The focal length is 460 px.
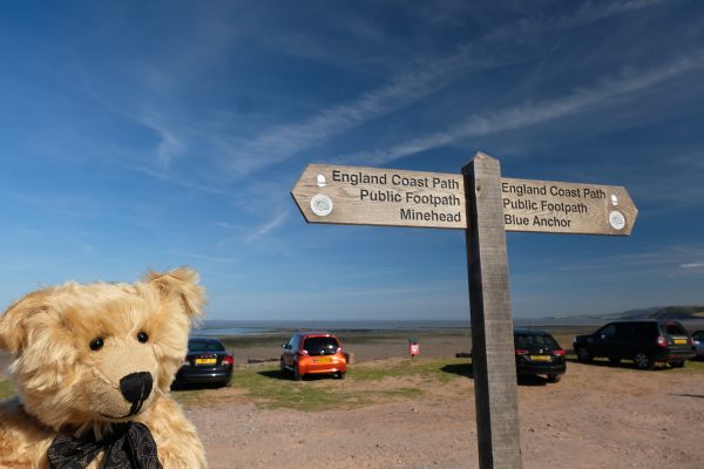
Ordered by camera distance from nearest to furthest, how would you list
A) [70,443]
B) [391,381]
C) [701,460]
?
[70,443]
[701,460]
[391,381]

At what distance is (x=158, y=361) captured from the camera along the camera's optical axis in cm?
226

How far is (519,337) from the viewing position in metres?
14.2

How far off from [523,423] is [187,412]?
678cm

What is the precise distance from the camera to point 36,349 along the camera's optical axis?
192 centimetres

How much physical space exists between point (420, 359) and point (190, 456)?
55.8 feet

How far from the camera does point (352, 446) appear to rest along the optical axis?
22.6ft

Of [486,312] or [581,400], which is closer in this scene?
[486,312]

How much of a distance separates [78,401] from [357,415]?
7.92m

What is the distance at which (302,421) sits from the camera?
342 inches

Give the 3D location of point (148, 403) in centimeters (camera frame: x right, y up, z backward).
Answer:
(-89, -74, -201)

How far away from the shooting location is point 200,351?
13.3 metres

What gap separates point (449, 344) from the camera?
130 ft

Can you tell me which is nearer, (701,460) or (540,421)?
(701,460)

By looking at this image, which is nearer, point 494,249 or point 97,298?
point 97,298

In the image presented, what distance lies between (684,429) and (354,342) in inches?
1455

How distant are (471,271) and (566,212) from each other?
104cm

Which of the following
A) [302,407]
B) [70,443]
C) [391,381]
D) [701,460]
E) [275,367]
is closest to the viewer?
[70,443]

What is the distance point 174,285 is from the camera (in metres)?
2.41

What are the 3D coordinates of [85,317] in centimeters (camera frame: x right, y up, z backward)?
(-118, -36, -203)

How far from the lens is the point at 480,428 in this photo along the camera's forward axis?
3.21 m

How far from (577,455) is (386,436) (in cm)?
278

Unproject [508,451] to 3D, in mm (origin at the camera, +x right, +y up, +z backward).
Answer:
(1049, -1457, -3076)
